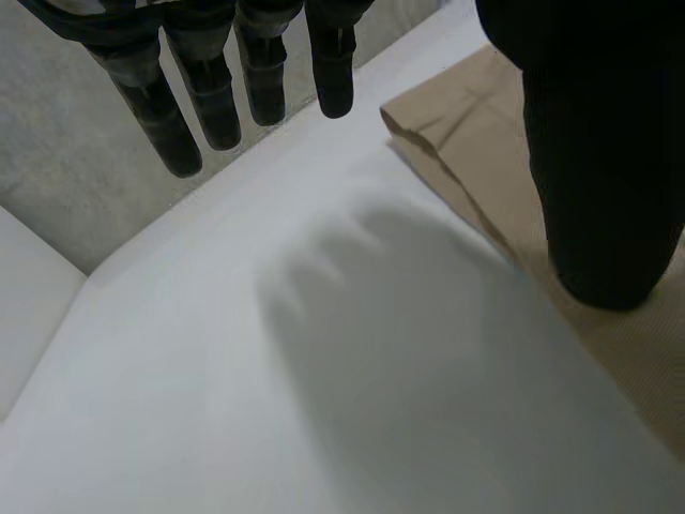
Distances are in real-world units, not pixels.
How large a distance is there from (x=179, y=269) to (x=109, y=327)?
0.083 meters

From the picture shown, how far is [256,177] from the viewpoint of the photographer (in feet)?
1.582

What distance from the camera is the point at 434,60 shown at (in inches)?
18.56

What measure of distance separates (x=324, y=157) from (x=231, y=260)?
140mm

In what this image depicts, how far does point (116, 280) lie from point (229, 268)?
0.217 m

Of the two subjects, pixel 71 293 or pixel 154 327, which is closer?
pixel 154 327

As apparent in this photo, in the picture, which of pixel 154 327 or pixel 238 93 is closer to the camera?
pixel 154 327

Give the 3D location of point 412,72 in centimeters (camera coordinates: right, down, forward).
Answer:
(7.9, -21.5, 47.7)

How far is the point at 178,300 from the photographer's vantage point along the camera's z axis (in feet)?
1.186

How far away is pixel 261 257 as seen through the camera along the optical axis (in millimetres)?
341

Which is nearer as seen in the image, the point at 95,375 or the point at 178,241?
the point at 95,375

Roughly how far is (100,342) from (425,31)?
1.725 feet

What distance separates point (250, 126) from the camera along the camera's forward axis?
571 millimetres

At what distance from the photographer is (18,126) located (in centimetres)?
50.1

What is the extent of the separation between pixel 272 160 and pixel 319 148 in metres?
0.077

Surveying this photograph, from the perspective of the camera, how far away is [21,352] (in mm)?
435

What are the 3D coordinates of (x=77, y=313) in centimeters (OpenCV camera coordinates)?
(-30.4, 6.0, 47.6)

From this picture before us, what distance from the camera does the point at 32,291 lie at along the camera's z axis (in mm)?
488

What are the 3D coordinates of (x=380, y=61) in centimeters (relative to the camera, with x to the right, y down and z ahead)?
(4.9, -26.2, 55.0)

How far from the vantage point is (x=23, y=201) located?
21.11 inches

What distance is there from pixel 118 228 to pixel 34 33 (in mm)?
241
